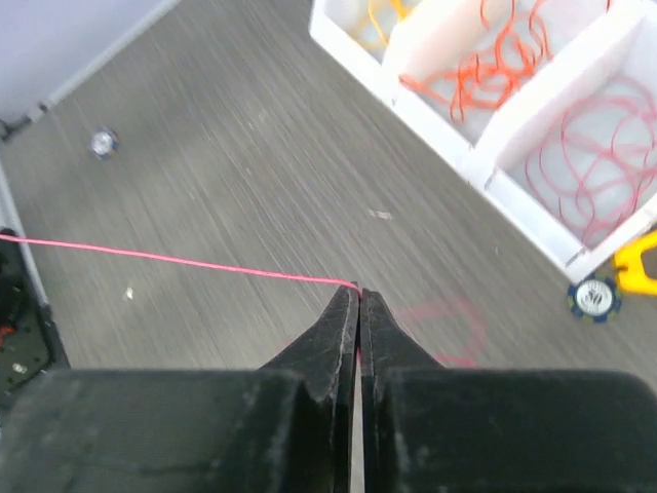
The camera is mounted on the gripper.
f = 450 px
Please report the distance between the lens and the sorting tray @ [537, 234]. (Unit: centimeters) Answer: 33.6 centimetres or so.
Determine whether point [175, 104] is positioned at a distance of less than 100 centimetres from the camera. Write 1 for yes and 0 for no. Answer: 1
Point [51, 131] or point [190, 188]: which one is nearer the camera? Answer: Point [190, 188] is nearer.
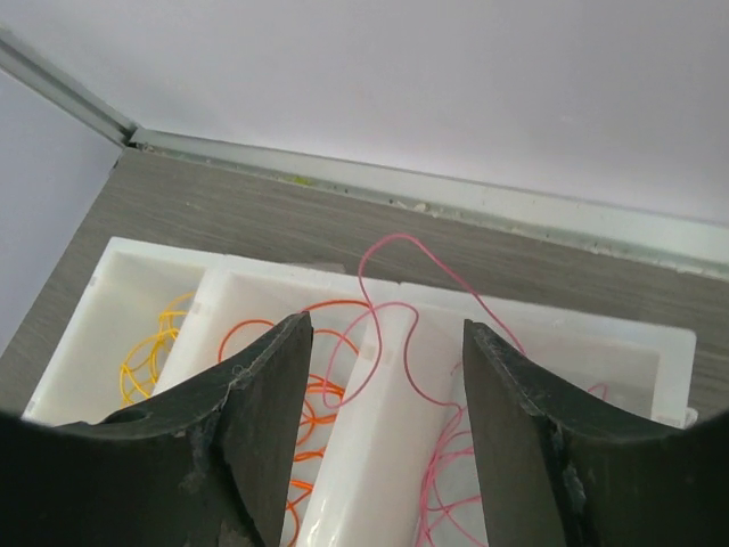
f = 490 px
Please report the distance between the lens and the tray @ [154, 253]. (Unit: centimeters) Answer: 33.4 centimetres or so.
Determine whether point [284, 490] is positioned at a distance of less than 27 centimetres from the camera. Write 1 for yes and 0 for no. Answer: 1
Point [177, 24] or point [633, 295]: which one is nearer the camera? Answer: Point [633, 295] is nearer.
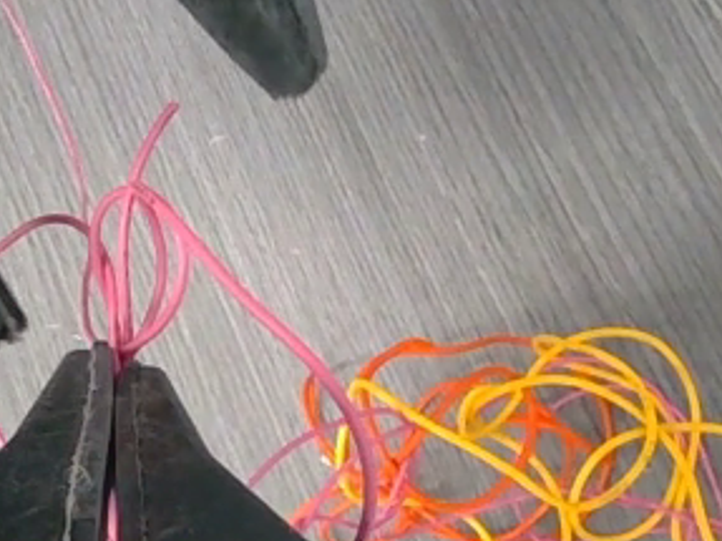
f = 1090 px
Please report the distance between the lens and point [308, 340]. (Unit: centimeters) Answer: 32.8 centimetres or so.
Determine whether point [38, 189] is positioned at a distance of less than 15 centimetres from the camera. Write 1 for yes and 0 for no. Answer: 0
Point [23, 353] or point [630, 313]: which one is nearer the camera? Answer: Point [630, 313] is nearer.
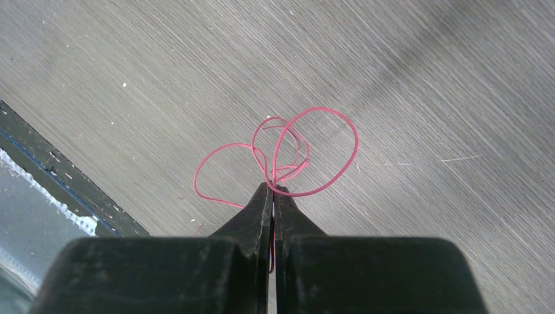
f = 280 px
Please report the distance between the lens and point [441, 174]. (Unit: centimeters) Answer: 23.9 centimetres or so.
Determine whether point [529, 184] is positioned at a distance of less than 50 centimetres from the camera. Write 1 for yes and 0 for no. Answer: 1
